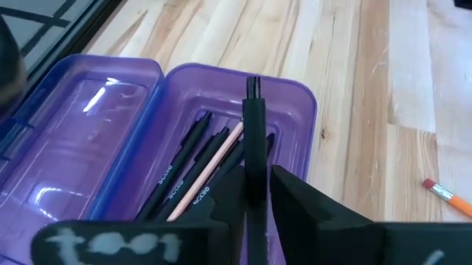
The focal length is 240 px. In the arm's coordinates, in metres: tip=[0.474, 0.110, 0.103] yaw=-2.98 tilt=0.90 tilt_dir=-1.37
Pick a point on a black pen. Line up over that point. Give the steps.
Black pen: pixel (254, 126)
Spot straight below the gripper: (259, 176)
Gap right in the picture ≈ -0.002 m
Gap up in the picture ≈ 0.012 m
Picture right, in the arm's axes = (cos(yaw), sin(yaw)) = (cos(-2.98), sin(-2.98)) = (-0.987, -0.161)
Picture up, in the arm's axes = (-sin(yaw), cos(yaw)) = (0.161, -0.987)
Move = gap right × picture right + gap up × picture up = -0.002 × (-0.987, -0.161) + 0.012 × (0.161, -0.987) = (0.004, -0.012) m
Target = tip + move = (0.474, 0.110) + (0.004, -0.012) = (0.478, 0.098) m
Distance to move = √(0.004² + (-0.012)²) = 0.013 m
Lined up to begin with (within 0.02 m)? 0.013 < 0.02, so yes
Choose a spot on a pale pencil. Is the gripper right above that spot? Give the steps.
Pale pencil: pixel (213, 163)
Spot straight below the gripper: (259, 176)
Gap right in the picture ≈ -0.035 m
Gap up in the picture ≈ 0.046 m
Picture right, in the arm's axes = (cos(yaw), sin(yaw)) = (cos(-2.98), sin(-2.98)) = (-0.987, -0.161)
Picture up, in the arm's axes = (-sin(yaw), cos(yaw)) = (0.161, -0.987)
Move = gap right × picture right + gap up × picture up = -0.035 × (-0.987, -0.161) + 0.046 × (0.161, -0.987) = (0.042, -0.040) m
Target = tip + move = (0.474, 0.110) + (0.042, -0.040) = (0.516, 0.070) m
Distance to move = √(0.042² + (-0.040)²) = 0.058 m
Lined up (within 0.02 m)? 0.058 ≥ 0.02, so no
